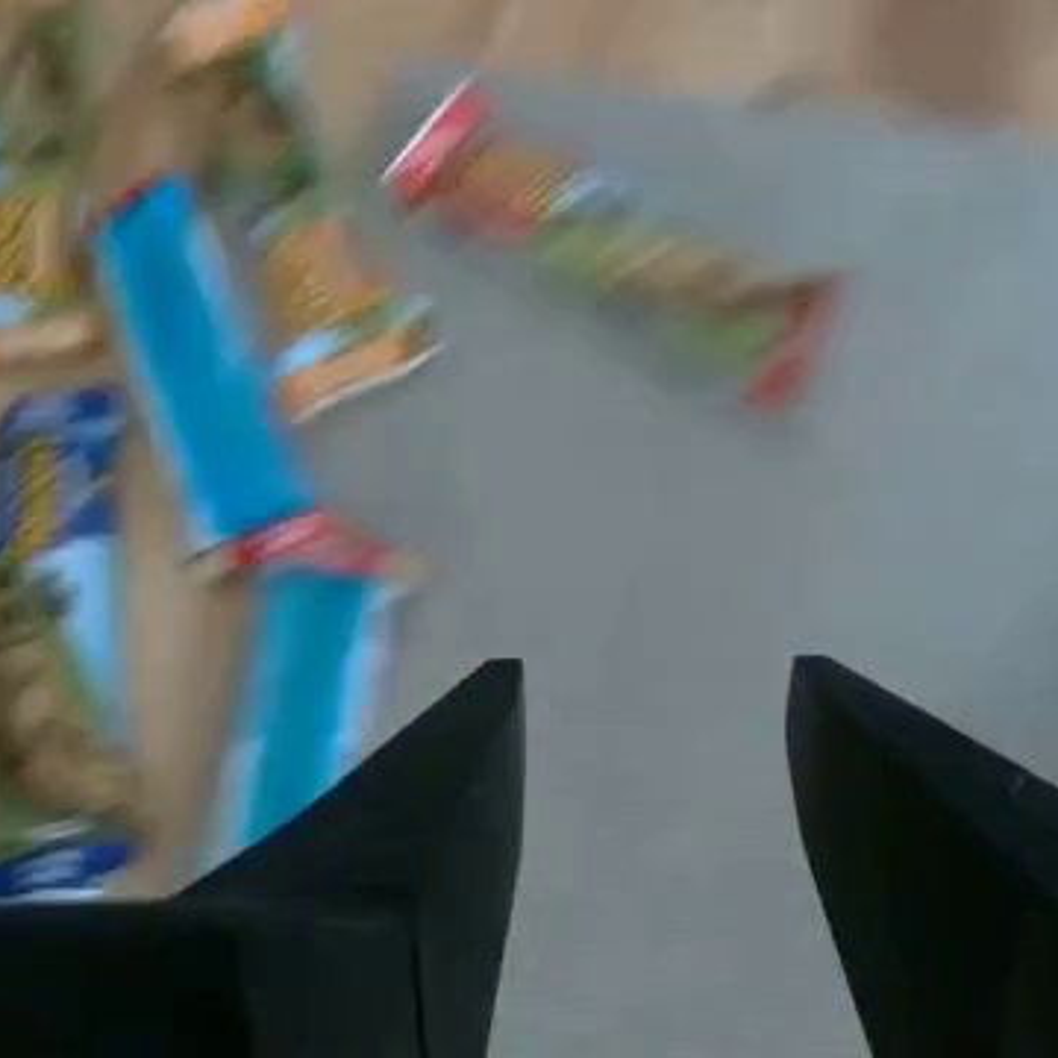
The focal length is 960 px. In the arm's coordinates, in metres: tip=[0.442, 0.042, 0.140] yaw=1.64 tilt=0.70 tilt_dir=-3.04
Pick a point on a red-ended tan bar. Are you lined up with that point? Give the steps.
Red-ended tan bar: pixel (609, 242)
Where the gripper would land if it went straight down: (623, 789)
Offset right in the picture ≈ -0.001 m
Offset up in the picture ≈ 0.156 m
Picture right, in the arm's axes = (cos(yaw), sin(yaw)) = (cos(1.64), sin(1.64)) = (-0.069, 0.998)
Picture up, in the arm's axes = (-sin(yaw), cos(yaw)) = (-0.998, -0.069)
Move = offset right × picture right + offset up × picture up = -0.001 × (-0.069, 0.998) + 0.156 × (-0.998, -0.069) = (-0.156, -0.012) m
New position = tip + move = (0.442, 0.042) + (-0.156, -0.012) = (0.286, 0.030) m
Distance to move = √((-0.156)² + (-0.012)²) = 0.156 m
Lined up (within 0.02 m)? 0.156 ≥ 0.02, so no
